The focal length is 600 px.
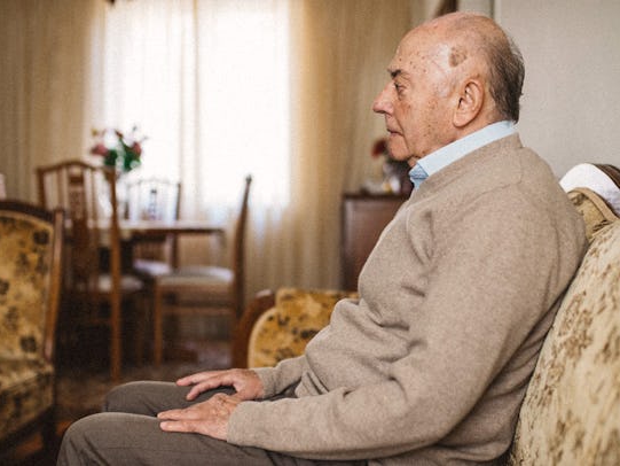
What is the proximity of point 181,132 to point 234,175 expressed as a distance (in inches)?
19.4

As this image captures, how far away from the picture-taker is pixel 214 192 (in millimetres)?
4365

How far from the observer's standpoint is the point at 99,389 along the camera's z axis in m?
2.88

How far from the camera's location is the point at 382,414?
2.50 feet

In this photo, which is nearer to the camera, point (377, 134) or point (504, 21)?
point (504, 21)

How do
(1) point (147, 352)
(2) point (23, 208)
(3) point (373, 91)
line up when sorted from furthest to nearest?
(3) point (373, 91), (1) point (147, 352), (2) point (23, 208)

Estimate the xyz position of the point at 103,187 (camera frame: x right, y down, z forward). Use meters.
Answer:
(-1.49, -0.33, 4.27)

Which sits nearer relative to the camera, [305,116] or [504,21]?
[504,21]

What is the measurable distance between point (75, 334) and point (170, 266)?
31.2 inches

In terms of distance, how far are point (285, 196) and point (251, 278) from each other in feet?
2.12

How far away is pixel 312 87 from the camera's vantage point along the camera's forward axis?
434 cm

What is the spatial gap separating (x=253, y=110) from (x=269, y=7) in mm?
752

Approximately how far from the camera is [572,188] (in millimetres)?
1211

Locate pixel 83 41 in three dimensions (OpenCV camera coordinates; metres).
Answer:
(-1.67, -1.41, 4.35)

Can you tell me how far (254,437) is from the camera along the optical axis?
0.85 meters

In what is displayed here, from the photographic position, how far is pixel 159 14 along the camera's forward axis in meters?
4.34

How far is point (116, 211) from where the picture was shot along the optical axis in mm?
2908

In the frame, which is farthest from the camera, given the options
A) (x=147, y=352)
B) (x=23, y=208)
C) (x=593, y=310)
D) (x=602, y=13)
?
(x=147, y=352)

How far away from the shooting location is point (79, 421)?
3.05 feet

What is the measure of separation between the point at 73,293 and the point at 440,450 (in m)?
2.64

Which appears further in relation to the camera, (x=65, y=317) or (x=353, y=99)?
(x=353, y=99)

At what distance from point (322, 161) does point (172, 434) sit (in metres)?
3.56

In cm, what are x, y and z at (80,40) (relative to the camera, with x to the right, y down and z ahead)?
(-169, -142, 436)
